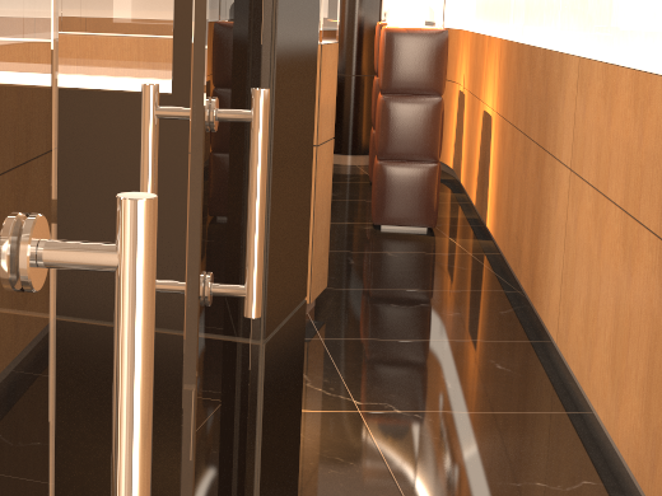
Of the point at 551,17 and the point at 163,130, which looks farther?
the point at 551,17

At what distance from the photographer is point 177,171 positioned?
2.37 meters

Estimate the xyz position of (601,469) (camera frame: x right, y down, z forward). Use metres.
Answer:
(0.97, 0.80, 4.31)

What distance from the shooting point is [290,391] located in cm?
271

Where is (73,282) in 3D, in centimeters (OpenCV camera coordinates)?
(-57, 8, 248)

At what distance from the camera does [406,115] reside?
8.30 metres

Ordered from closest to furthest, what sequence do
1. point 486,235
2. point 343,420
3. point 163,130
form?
point 163,130 → point 343,420 → point 486,235

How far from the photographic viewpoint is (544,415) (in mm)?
4828

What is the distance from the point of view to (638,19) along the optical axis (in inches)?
164

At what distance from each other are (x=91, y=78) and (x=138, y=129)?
154mm

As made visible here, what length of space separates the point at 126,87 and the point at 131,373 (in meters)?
1.78

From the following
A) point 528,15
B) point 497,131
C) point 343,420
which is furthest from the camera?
point 497,131

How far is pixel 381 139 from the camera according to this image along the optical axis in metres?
8.34

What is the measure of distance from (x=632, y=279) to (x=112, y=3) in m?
2.42

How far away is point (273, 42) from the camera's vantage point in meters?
2.28

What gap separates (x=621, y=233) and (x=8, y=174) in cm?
388

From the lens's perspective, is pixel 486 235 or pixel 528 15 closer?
pixel 528 15

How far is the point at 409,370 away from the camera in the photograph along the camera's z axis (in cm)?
529

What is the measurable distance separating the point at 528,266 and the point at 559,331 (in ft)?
3.24

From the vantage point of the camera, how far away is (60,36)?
2375 mm

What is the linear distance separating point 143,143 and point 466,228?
7.33 m

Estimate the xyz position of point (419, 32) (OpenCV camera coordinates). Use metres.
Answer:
(0.63, -1.56, 8.17)

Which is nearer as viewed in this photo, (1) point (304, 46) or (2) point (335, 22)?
(1) point (304, 46)
